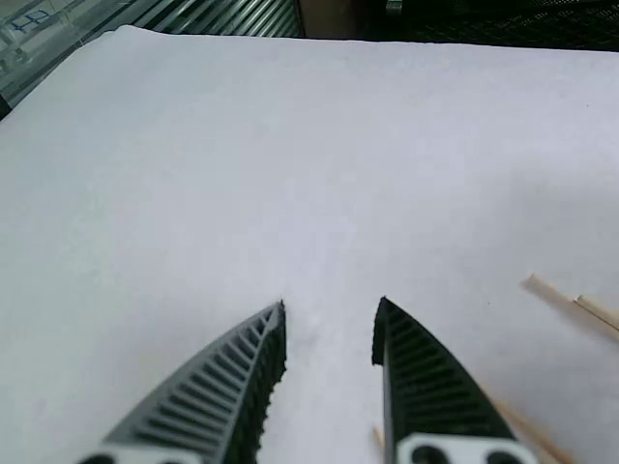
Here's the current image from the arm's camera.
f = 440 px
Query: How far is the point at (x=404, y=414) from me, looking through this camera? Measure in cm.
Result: 9.0 cm or so.
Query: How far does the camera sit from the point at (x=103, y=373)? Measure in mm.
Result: About 252 mm from the camera.
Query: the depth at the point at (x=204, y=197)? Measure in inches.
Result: Roughly 13.2 in.
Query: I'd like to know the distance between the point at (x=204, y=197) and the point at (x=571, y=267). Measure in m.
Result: Estimated: 0.249 m.
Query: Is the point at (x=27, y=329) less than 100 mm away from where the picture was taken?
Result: no
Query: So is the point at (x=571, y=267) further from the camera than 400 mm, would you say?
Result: no
